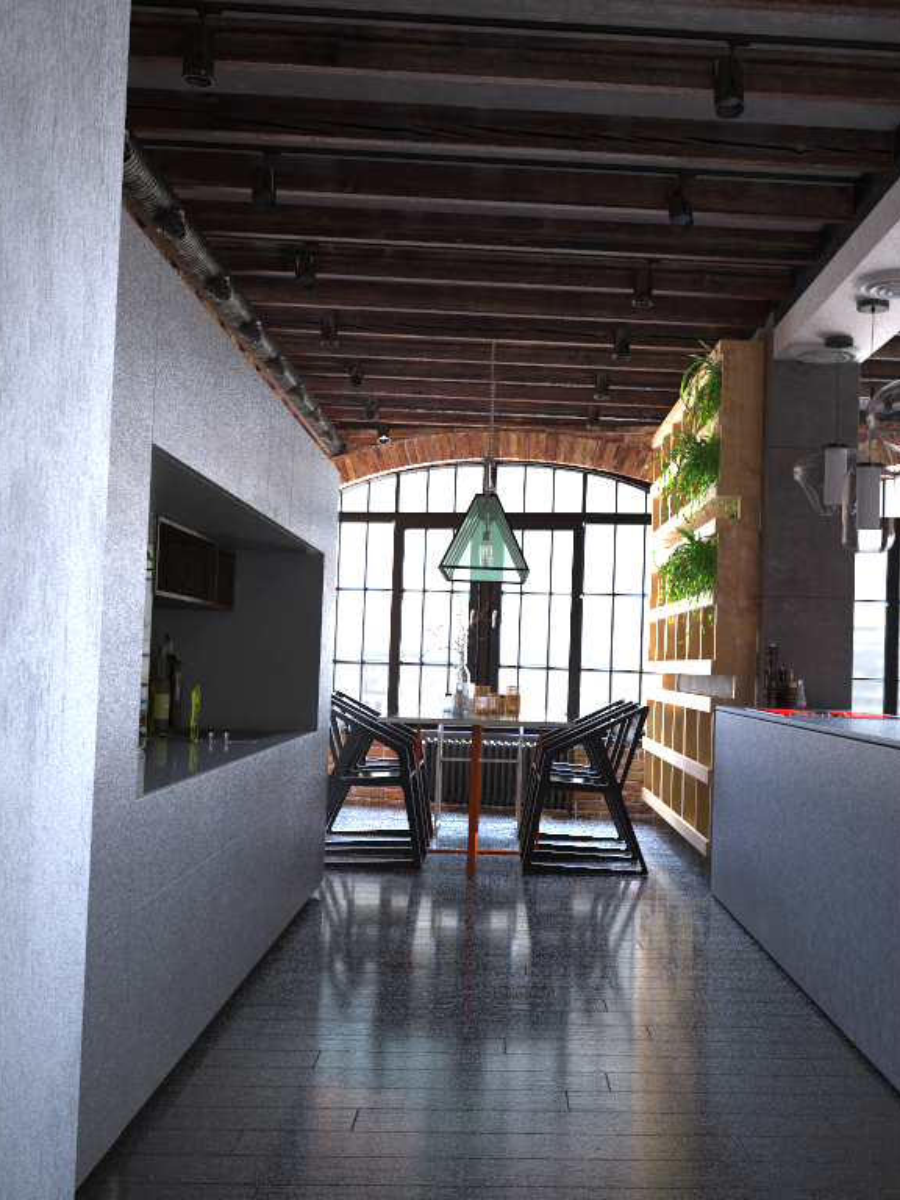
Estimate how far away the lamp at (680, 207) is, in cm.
479.8
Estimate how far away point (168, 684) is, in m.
5.372
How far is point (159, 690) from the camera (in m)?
5.257
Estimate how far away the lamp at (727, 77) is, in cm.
378.8
